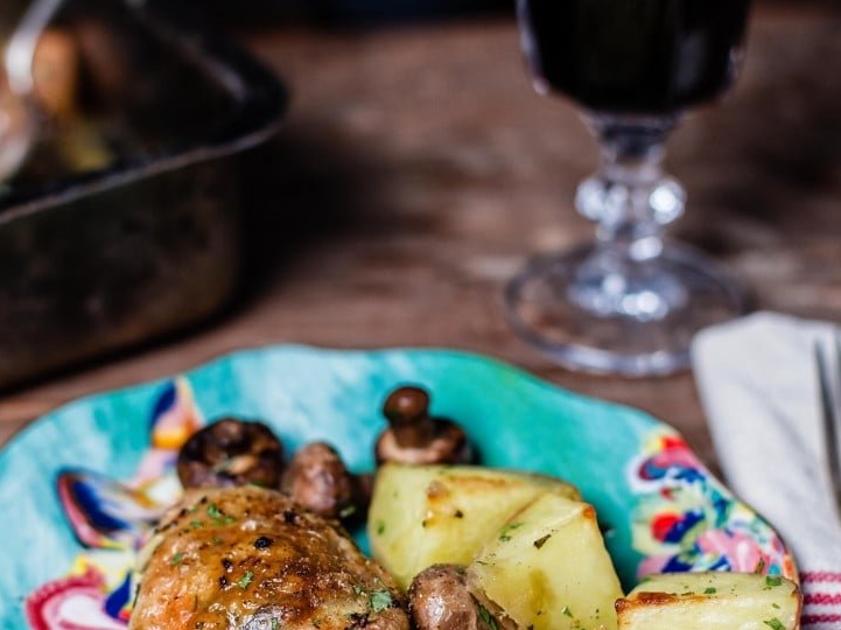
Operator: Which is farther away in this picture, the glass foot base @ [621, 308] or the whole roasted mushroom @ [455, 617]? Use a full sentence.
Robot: Between the glass foot base @ [621, 308] and the whole roasted mushroom @ [455, 617], the object deeper in the scene is the glass foot base.
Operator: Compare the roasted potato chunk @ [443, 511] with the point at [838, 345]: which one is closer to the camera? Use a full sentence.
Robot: Looking at the roasted potato chunk @ [443, 511] and the point at [838, 345], the camera sits closer to the roasted potato chunk @ [443, 511].
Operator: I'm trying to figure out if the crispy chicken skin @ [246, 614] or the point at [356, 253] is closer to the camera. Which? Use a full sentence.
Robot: In the comparison between the crispy chicken skin @ [246, 614] and the point at [356, 253], the closer to the camera is the crispy chicken skin @ [246, 614].
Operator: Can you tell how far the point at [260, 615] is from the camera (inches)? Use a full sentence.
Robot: Looking through the camera, the point at [260, 615] is about 19.7 in away.
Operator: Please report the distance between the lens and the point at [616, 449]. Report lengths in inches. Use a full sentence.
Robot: The point at [616, 449] appears at a camera distance of 23.0 in.
